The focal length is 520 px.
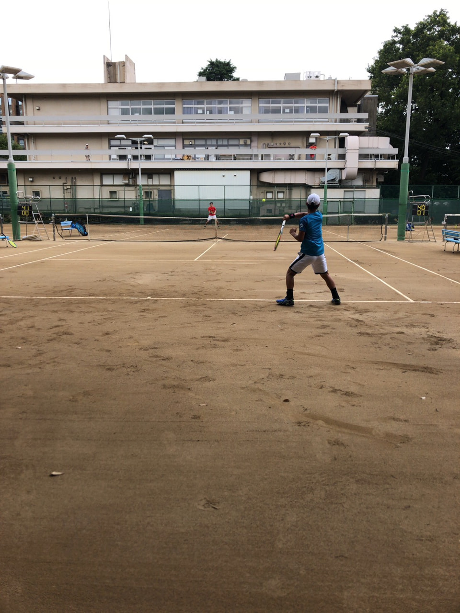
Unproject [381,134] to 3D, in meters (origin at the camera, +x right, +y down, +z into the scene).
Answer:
(18.92, -21.49, 65.06)

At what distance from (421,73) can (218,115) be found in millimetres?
38332

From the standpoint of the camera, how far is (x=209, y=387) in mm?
5266

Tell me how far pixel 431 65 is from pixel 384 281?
15.6m

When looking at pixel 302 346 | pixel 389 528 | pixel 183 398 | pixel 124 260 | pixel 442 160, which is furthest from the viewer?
pixel 442 160

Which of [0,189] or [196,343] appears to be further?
[0,189]

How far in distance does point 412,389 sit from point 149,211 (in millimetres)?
44671

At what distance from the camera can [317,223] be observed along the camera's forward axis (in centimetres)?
910

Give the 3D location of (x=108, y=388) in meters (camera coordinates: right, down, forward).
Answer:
(-1.22, 0.82, 5.23)

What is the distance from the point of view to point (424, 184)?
217 feet

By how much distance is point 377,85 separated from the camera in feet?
214

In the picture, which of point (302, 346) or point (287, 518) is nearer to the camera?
point (287, 518)

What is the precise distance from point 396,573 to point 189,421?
2.18 m

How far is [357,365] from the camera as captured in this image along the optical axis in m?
5.98

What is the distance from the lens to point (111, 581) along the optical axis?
263cm

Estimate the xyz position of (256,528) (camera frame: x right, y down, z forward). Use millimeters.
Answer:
(151, 1283, 3006)

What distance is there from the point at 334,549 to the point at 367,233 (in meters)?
32.3

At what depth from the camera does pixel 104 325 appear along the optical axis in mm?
7898

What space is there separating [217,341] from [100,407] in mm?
2519

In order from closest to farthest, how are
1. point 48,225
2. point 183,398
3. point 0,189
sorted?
point 183,398
point 48,225
point 0,189

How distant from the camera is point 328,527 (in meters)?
3.03

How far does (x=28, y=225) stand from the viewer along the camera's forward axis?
130 ft

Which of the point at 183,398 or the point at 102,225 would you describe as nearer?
the point at 183,398
